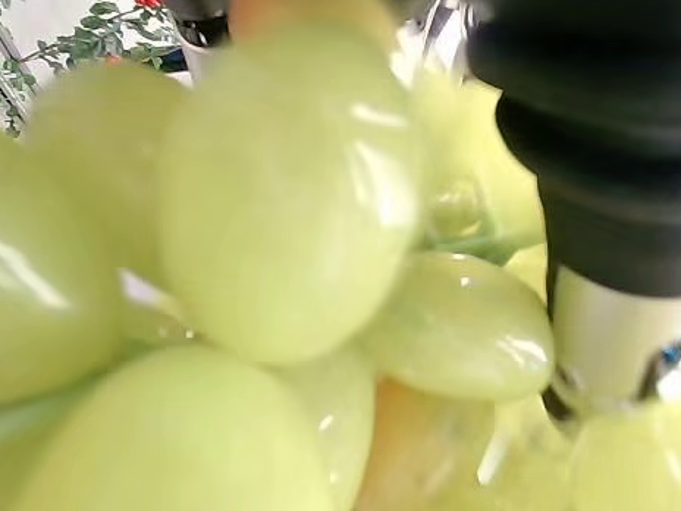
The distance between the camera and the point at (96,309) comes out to 8.0 cm.
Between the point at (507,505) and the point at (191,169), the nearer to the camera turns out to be the point at (191,169).
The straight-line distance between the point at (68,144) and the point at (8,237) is 2.2 cm.
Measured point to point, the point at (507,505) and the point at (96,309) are 10.3 cm apart.
